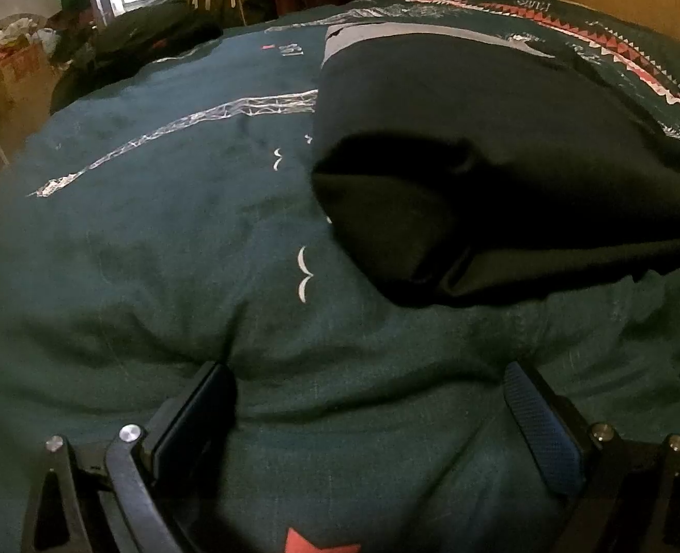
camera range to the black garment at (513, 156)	3.3 inches.
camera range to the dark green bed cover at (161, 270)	4.9 inches.
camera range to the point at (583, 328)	3.5 inches.
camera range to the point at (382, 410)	3.5 inches.
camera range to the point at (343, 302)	4.2 inches.
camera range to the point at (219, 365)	3.8 inches.
